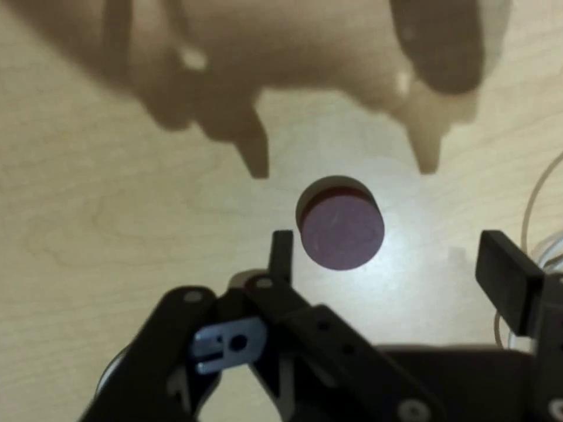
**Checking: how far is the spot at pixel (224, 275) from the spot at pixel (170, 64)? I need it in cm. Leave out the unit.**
10.5

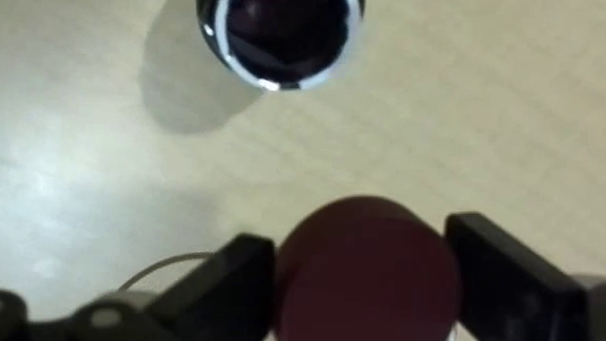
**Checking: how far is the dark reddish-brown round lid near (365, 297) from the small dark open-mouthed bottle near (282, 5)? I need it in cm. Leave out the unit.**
8.1

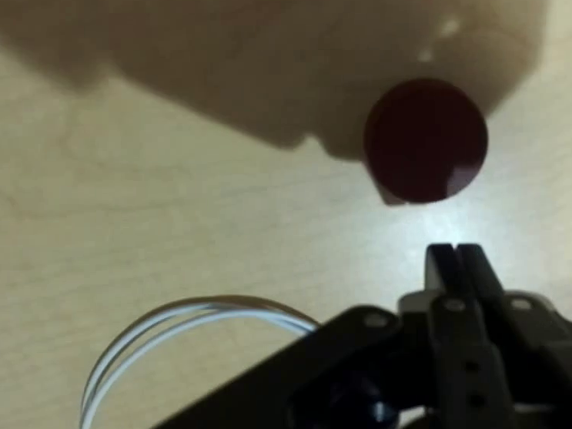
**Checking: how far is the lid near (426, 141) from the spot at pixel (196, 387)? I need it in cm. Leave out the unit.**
14.2

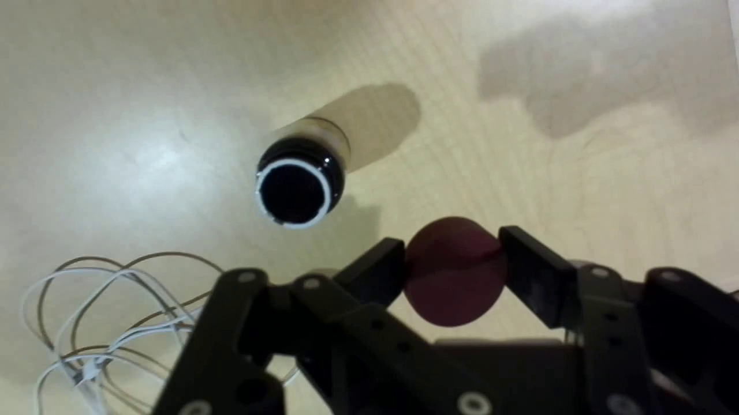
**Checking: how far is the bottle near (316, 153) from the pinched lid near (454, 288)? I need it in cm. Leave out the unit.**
9.9

